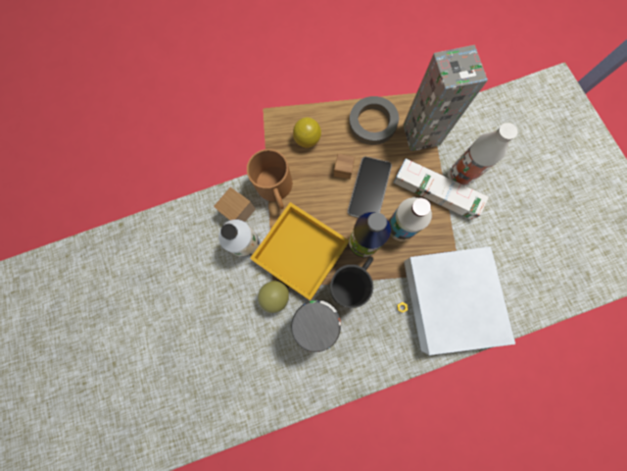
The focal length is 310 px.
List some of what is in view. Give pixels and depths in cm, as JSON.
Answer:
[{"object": "bottle", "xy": [482, 155], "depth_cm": 58.1}, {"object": "mug", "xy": [270, 174], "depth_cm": 73.5}, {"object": "block", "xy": [344, 166], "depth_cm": 69.3}, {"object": "jar", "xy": [315, 326], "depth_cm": 51.9}]

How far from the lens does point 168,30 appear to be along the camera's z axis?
1965 mm

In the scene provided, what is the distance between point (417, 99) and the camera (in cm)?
63.8

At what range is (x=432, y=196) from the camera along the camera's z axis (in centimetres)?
68.9

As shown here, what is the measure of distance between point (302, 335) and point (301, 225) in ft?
0.881

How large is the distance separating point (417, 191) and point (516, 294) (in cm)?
30.2

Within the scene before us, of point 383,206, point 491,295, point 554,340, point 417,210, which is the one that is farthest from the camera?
point 554,340

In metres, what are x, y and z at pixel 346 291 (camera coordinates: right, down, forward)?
(0.071, 0.122, 0.671)

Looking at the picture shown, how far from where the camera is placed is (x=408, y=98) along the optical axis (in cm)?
76.6

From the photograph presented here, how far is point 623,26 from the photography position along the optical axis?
1.839 metres

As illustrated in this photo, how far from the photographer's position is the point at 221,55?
191.1 centimetres

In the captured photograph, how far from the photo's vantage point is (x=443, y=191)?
0.675 metres

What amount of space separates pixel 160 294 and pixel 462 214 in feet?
2.297

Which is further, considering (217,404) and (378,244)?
(217,404)

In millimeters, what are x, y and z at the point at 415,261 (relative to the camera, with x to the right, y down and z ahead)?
(208, 53, 629)

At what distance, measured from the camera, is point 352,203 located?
27.84 inches

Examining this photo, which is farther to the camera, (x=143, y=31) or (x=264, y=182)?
(x=143, y=31)

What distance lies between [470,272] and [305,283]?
34.0 cm
